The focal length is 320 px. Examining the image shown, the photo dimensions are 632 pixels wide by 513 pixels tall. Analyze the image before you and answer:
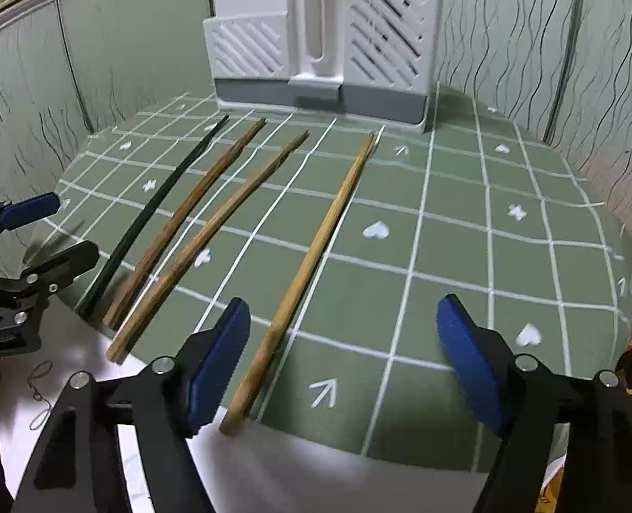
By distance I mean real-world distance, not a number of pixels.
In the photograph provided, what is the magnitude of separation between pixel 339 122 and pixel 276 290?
193mm

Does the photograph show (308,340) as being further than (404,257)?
No

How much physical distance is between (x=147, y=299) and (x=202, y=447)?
0.09 metres

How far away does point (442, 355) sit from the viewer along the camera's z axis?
137 mm

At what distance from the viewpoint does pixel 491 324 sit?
14.4 cm

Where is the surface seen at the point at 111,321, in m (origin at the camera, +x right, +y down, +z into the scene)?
(-0.124, 0.042, 0.160)

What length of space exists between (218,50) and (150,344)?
0.29 meters

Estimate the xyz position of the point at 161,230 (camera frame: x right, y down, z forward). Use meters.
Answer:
(-0.108, -0.016, 0.201)

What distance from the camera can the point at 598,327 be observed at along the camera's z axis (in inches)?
5.01

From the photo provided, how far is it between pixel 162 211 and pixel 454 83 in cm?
56.1

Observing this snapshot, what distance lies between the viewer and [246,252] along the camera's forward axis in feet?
0.61

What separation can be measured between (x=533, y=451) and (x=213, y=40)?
38.1 centimetres

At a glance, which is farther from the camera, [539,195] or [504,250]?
[539,195]

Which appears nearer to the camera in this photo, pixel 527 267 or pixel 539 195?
pixel 527 267

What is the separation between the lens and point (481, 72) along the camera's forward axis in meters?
0.45

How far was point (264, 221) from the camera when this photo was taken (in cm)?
20.2

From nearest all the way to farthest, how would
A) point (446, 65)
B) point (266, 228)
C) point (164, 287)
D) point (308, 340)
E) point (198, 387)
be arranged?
point (198, 387) < point (308, 340) < point (164, 287) < point (266, 228) < point (446, 65)

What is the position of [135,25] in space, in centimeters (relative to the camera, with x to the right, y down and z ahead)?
(-47.2, -55.1, 53.0)

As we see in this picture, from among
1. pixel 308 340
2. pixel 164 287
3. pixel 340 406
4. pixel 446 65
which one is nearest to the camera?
pixel 340 406

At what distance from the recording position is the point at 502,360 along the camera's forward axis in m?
0.08

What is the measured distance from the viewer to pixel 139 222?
8.31 inches

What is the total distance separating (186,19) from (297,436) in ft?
3.14

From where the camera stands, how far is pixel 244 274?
0.18m
